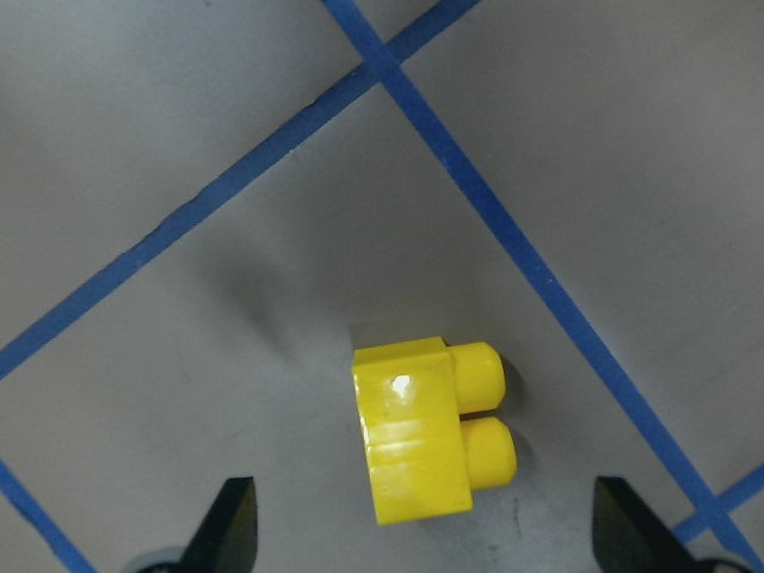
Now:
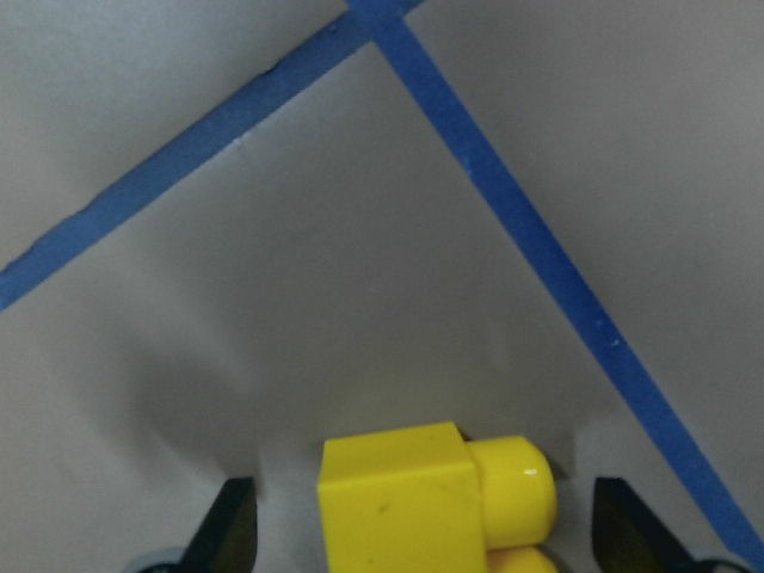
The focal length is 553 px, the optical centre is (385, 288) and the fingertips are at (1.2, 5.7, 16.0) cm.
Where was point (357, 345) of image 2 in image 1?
[375, 285]
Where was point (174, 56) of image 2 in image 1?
[250, 97]
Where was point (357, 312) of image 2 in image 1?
[375, 263]
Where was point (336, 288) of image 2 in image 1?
[360, 247]
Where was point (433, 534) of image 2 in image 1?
[424, 398]
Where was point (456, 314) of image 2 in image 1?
[441, 263]
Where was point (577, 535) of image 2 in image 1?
[530, 416]
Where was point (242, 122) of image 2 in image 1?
[295, 138]
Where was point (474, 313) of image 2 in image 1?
[453, 262]
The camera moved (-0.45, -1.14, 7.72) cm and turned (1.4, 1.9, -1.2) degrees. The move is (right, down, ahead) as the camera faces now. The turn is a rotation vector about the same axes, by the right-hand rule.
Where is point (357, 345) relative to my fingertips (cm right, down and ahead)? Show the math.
Match in image 1: (375, 285)
Lens distortion: small
With the camera's turn undone = (375, 285) rotated by (-1.4, -1.9, 1.2) degrees = (357, 298)
Shift in y = 298 − 345 = -47 px
Pixels from centre = 298 − 288 = 10 px
Depth = (focal length × move down − pixels from centre × move ahead) / shift = (553 × (-1.14) − 10 × 7.72) / (-47) = (-630.42 − 77.2) / (-47) = -707.62 / (-47) = 15.1 cm
Right of the camera = (x − centre x) × depth / focal length = (357 − 385) × 15.1 / 553 = -0.8 cm
Down from the camera = (y − centre y) × depth / focal length = (345 − 288) × 15.1 / 553 = 1.6 cm
Offset = (right, down, depth) − fingertips = (-0.8, 1.6, 15.1) − (1.2, 5.7, 16.0) = (-2.0, -4.1, -0.9) cm
Between the fingers? no
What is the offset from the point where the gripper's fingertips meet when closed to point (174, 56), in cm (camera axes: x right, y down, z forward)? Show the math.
Match in image 1: (250, 97)
Lens distortion: small
With the camera's turn undone = (250, 97) rotated by (-1.4, -1.9, 1.2) degrees = (236, 107)
Shift in x = 236 − 174 = 62 px
Pixels from centre = 236 − 385 = -149 px
Depth = (focal length × move right − pixels from centre × move ahead) / shift = (553 × (-0.45) − (-149) × 7.72) / 62 = (-248.85 − (-1150.28)) / 62 = 901.43 / 62 = 14.5 cm
Right of the camera = (x − centre x) × depth / focal length = (174 − 385) × 14.5 / 553 = -5.5 cm
Down from the camera = (y − centre y) × depth / focal length = (56 − 288) × 14.5 / 553 = -6.1 cm
Offset = (right, down, depth) − fingertips = (-5.5, -6.1, 14.5) − (1.2, 5.7, 16.0) = (-6.7, -11.8, -1.5) cm
Between the fingers? no
